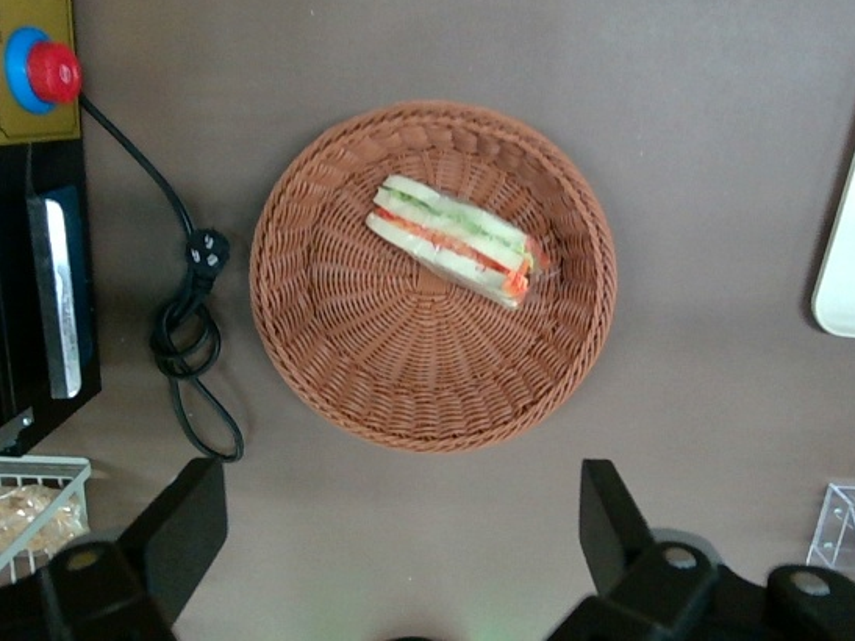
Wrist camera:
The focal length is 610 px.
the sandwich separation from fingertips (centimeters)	27.9
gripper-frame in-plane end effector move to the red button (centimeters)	26.6 left, 14.7 up
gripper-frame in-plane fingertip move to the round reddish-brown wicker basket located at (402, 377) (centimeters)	3.2 left, 10.5 down
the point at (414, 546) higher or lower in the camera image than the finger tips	lower
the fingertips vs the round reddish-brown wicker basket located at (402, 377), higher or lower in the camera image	lower
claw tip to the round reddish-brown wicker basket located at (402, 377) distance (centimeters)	39.1
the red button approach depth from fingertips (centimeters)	27.9
